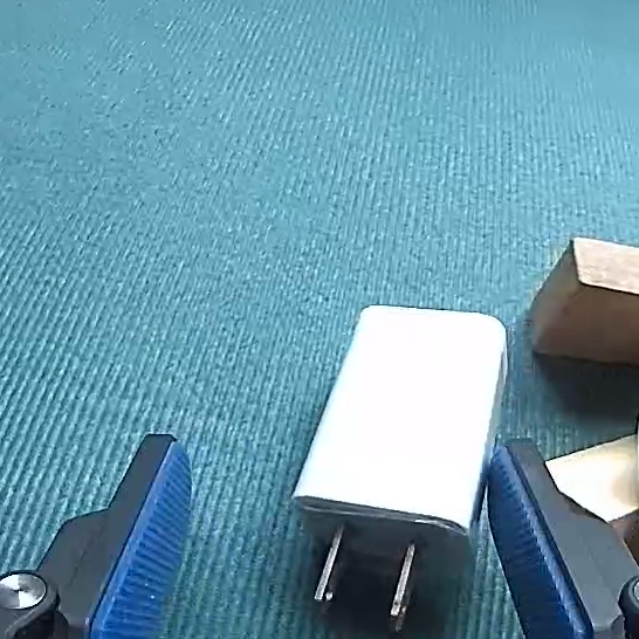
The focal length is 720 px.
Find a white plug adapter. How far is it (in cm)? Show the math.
Position in the image: (387, 487)
Opposite edges: (312, 444), (481, 480)
Apparent size = sqrt((481 - 312)**2 + (480 - 444)**2) = 173 px
Actual size ~ 2.8 cm
Depth = focal length * actual size / apparent size = 720 * 2.8 / 173 = 11.7 cm
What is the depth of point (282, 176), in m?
0.19
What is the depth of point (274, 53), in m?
0.22
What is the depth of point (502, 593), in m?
0.12
